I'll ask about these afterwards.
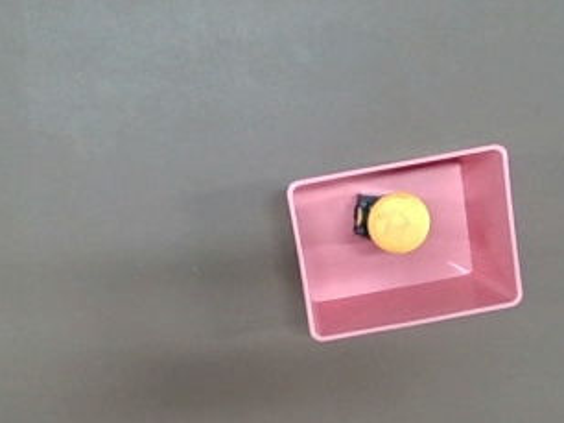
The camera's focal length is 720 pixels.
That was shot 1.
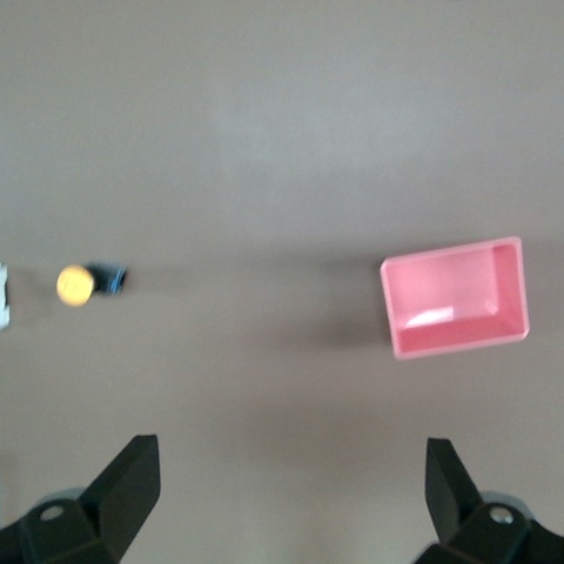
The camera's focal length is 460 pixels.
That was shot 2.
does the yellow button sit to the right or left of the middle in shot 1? right
